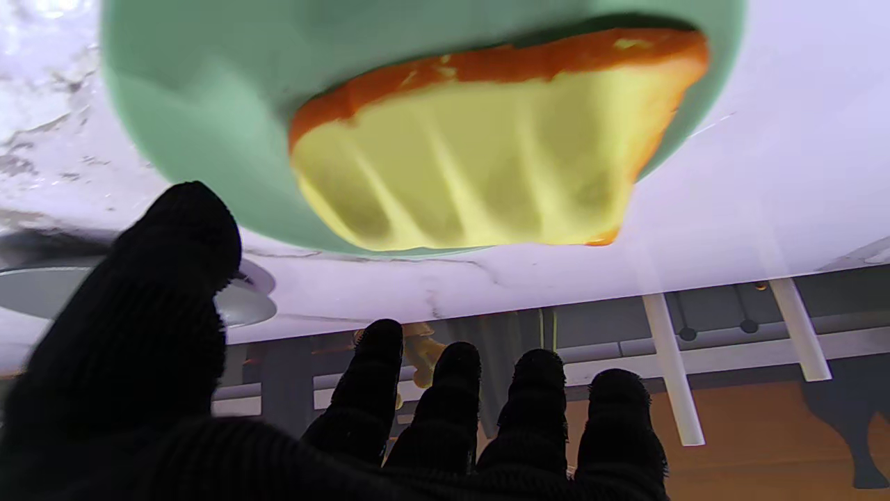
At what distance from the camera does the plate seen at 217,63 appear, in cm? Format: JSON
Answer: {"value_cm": 10.6}
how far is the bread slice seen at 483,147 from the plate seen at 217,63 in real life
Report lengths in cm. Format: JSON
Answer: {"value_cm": 8.3}
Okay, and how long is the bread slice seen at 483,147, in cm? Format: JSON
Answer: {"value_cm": 12.6}
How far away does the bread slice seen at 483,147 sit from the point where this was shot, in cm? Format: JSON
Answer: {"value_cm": 12.9}
